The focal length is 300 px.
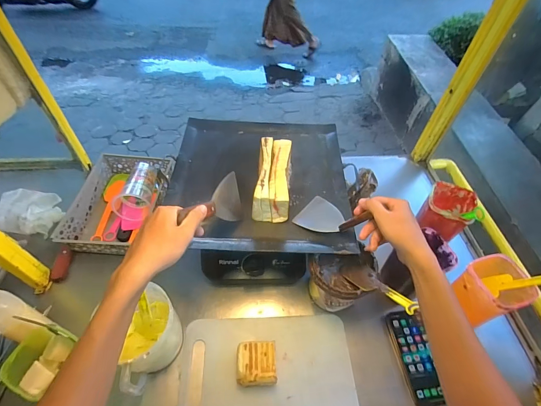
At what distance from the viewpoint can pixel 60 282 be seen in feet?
2.232

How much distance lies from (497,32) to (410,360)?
0.724m

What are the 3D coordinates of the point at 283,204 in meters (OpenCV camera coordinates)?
(0.025, 0.002, 0.591)

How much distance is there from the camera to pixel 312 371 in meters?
0.578

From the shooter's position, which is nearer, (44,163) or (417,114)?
(44,163)

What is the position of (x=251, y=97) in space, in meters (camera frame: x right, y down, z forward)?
(-0.172, -0.940, 2.681)

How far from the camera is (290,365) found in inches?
22.98

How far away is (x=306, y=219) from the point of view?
62.6 cm

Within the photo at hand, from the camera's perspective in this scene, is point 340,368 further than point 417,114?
No

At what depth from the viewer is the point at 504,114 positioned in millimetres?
1825

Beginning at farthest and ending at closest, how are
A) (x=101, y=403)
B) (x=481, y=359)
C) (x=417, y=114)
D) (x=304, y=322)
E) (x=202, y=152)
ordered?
(x=417, y=114)
(x=202, y=152)
(x=304, y=322)
(x=481, y=359)
(x=101, y=403)

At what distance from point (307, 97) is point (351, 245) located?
87.79 inches

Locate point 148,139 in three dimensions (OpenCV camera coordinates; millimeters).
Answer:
(-912, -477, 2262)

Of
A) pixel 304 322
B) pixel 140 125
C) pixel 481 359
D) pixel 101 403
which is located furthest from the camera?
pixel 140 125

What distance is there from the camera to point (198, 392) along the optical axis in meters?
0.553

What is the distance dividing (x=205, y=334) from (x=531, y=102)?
229.0 cm

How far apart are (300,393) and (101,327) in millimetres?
392

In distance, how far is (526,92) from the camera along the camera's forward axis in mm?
1947

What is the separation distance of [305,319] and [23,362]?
502 mm

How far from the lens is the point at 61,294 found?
68.1cm

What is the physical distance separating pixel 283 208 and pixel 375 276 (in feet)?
0.706

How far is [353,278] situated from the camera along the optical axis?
0.591 m

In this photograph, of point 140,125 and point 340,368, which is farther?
point 140,125
